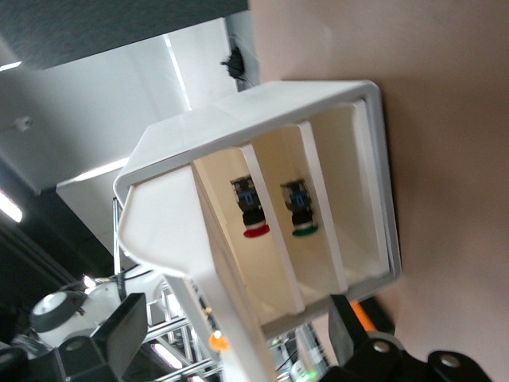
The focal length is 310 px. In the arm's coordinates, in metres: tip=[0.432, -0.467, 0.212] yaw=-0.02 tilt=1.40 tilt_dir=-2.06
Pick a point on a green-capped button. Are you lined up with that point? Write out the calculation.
Green-capped button: pixel (300, 208)
Where the gripper would land if lowered vertically: (237, 310)
Gap right in the image ≈ -0.109 m, ignoring height (the point only appears right of the landing spot because of the viewpoint)
Gap up in the image ≈ -0.227 m, ignoring height (the point only appears above the landing spot because of the viewpoint)
Image right, in the arm's axes = (cos(yaw), sin(yaw)) = (cos(-0.02), sin(-0.02)) = (1.000, -0.020)
Image up, in the arm's axes = (-sin(yaw), cos(yaw)) = (0.020, 1.000)
Move = gap right * image right + gap up * image up = -0.109 * (1.000, -0.020) + (-0.227) * (0.020, 1.000) = (-0.114, -0.225) m
New position = tip + move = (0.432, -0.467) + (-0.114, -0.225) = (0.318, -0.692) m
Length of the move = sqrt((-0.114)^2 + (-0.225)^2) = 0.252 m
Lined up (within 0.02 m)? 0.252 >= 0.02, so no
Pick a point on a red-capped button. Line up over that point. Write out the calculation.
Red-capped button: pixel (250, 211)
Where the gripper would land if lowered vertically: (237, 310)
Gap right in the image ≈ -0.121 m, ignoring height (the point only appears right of the landing spot because of the viewpoint)
Gap up in the image ≈ -0.198 m, ignoring height (the point only appears above the landing spot because of the viewpoint)
Image right, in the arm's axes = (cos(yaw), sin(yaw)) = (cos(-0.02), sin(-0.02)) = (1.000, -0.020)
Image up, in the arm's axes = (-sin(yaw), cos(yaw)) = (0.020, 1.000)
Move = gap right * image right + gap up * image up = -0.121 * (1.000, -0.020) + (-0.198) * (0.020, 1.000) = (-0.125, -0.196) m
New position = tip + move = (0.432, -0.467) + (-0.125, -0.196) = (0.307, -0.663) m
Length of the move = sqrt((-0.125)^2 + (-0.196)^2) = 0.232 m
Lined up already (within 0.02 m)? 0.232 >= 0.02, so no
